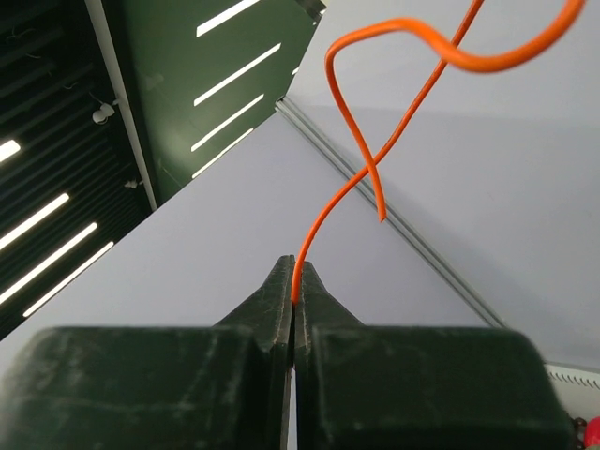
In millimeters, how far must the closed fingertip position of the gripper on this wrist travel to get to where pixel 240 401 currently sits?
110

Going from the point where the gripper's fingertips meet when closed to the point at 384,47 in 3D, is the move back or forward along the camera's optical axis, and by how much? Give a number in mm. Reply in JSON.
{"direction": "forward", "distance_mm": 466}

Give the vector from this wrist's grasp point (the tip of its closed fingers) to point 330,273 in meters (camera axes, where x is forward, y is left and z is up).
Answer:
(0.715, -0.071, -0.096)

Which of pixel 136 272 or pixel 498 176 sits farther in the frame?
pixel 136 272

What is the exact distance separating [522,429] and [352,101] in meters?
0.785

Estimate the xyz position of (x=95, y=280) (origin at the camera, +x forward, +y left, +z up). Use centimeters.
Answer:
(72.2, 40.9, -11.1)

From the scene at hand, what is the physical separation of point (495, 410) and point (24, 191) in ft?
8.833

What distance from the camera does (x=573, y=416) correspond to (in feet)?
2.332

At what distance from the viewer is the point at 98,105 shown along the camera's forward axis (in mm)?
2011

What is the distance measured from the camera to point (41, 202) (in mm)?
2366

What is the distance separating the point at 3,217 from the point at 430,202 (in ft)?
8.167

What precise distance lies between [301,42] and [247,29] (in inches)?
30.31

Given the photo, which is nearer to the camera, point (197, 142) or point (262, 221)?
point (262, 221)

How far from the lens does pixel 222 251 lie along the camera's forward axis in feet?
2.649

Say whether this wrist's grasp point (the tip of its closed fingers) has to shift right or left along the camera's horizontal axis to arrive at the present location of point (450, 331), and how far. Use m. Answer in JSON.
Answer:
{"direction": "right", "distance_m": 0.017}

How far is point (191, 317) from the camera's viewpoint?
29.88 inches

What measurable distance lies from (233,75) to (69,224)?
1718mm

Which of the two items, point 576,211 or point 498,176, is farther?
point 498,176

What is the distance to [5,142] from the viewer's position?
1716 millimetres

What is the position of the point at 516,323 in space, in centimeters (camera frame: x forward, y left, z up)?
(91.4, -53.9, -25.0)

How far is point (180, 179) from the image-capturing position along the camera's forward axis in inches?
133.16

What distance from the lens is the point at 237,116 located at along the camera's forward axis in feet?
10.644

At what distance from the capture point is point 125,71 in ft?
5.984

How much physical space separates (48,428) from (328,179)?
905 mm

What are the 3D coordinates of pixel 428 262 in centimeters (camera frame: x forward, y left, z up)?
(93.8, -32.6, -9.6)

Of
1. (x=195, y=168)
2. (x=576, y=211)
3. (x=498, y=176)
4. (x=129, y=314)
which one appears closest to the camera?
(x=576, y=211)

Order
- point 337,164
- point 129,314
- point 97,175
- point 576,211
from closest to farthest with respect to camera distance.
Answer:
point 576,211
point 129,314
point 337,164
point 97,175
